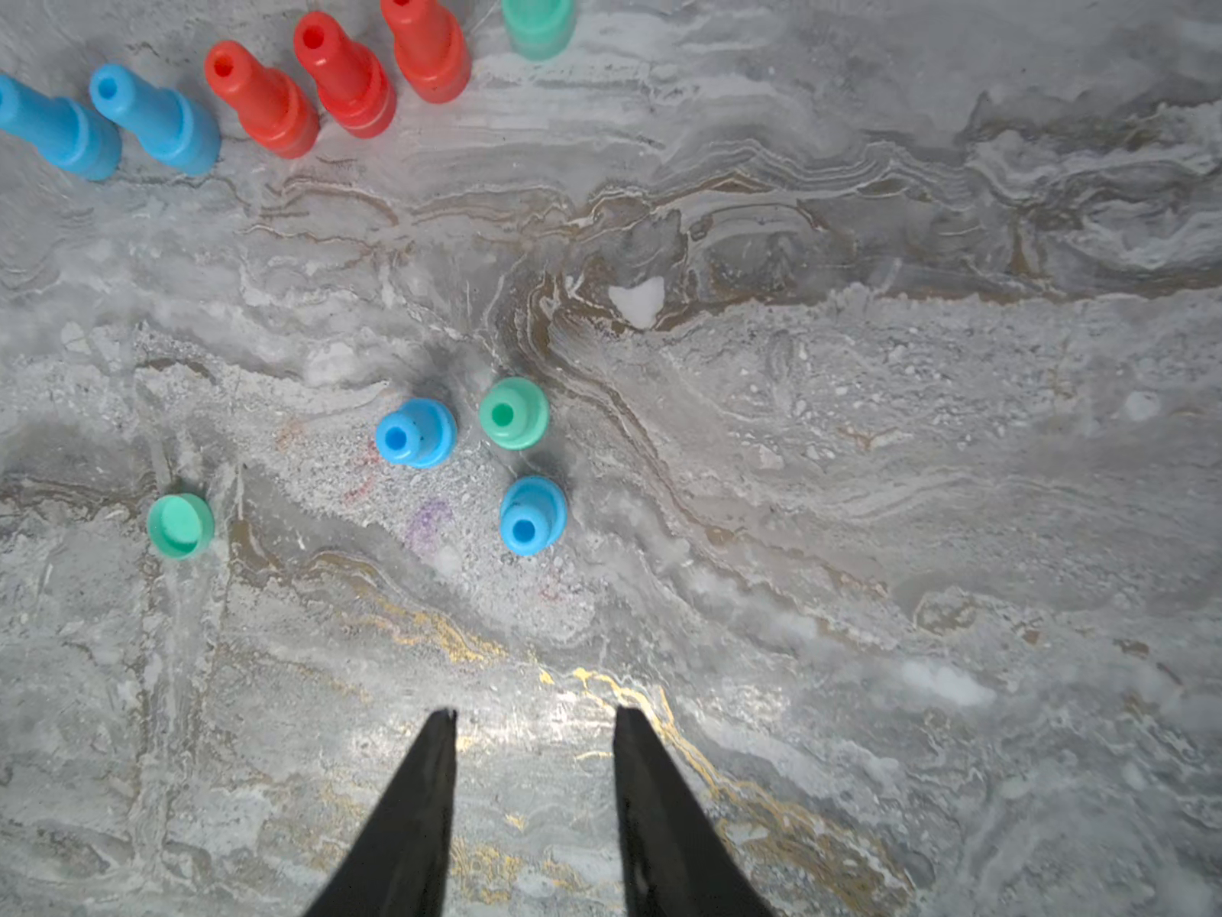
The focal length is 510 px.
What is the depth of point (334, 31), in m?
0.171
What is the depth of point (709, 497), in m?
0.202
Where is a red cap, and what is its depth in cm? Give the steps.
Location: (259, 90)
Opposite edges: (239, 116), (287, 76)
Size in pixels = √((287 − 239)² + (116 − 76)²) = 62 px
Real size ≈ 2.3 cm
Depth = focal length × real size / size in pixels = 510 × 2.3 / 62 = 18.9 cm
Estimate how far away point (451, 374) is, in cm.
21.1
